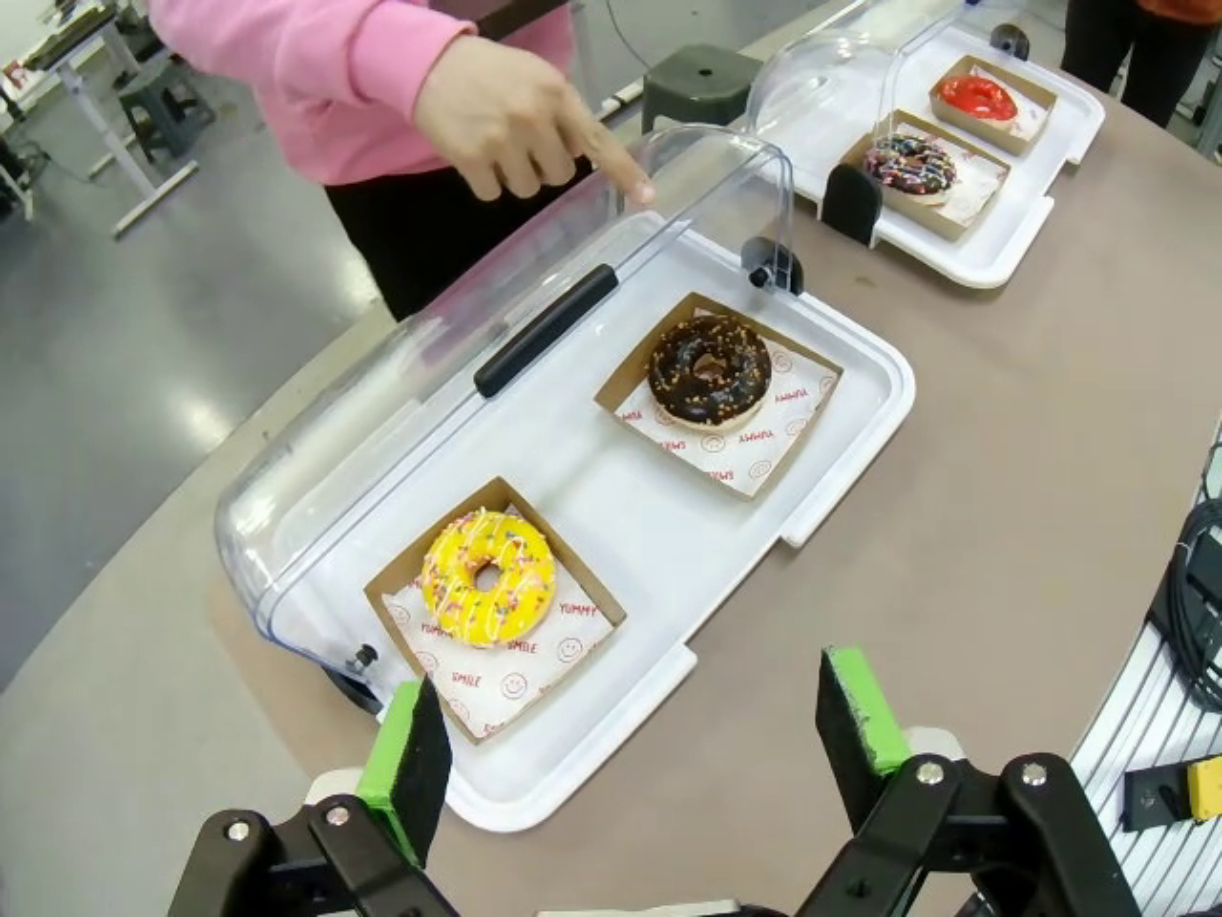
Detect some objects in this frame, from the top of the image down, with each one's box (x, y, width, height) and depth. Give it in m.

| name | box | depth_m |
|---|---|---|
| clear plastic cover | [747, 0, 284, 136] | 0.472 |
| white display tray | [760, 27, 346, 261] | 0.650 |
| dark green stool | [642, 44, 120, 88] | 1.513 |
| cardboard tray | [930, 53, 128, 102] | 0.639 |
| dark green stool | [120, 57, 96, 105] | 2.459 |
| red donut | [938, 75, 80, 47] | 0.618 |
| cardboard tray | [840, 111, 170, 130] | 0.560 |
| clear plastic cover | [216, 126, 576, 548] | 0.325 |
| sprinkled donut | [865, 134, 92, 70] | 0.574 |
| white display tray | [273, 229, 642, 602] | 0.483 |
| chocolate donut | [649, 315, 122, 115] | 0.522 |
| yellow donut | [420, 508, 136, 138] | 0.446 |

